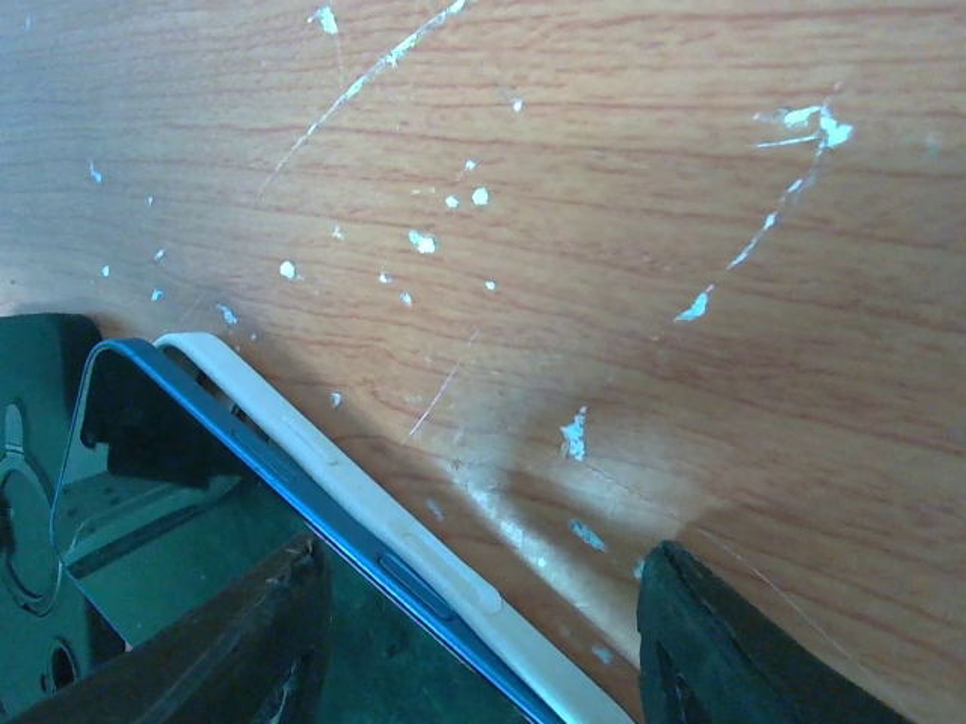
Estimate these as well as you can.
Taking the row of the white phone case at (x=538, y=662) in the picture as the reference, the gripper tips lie above it.
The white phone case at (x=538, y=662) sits 2 centimetres from the gripper's fingertips.
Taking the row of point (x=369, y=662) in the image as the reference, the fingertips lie above it.
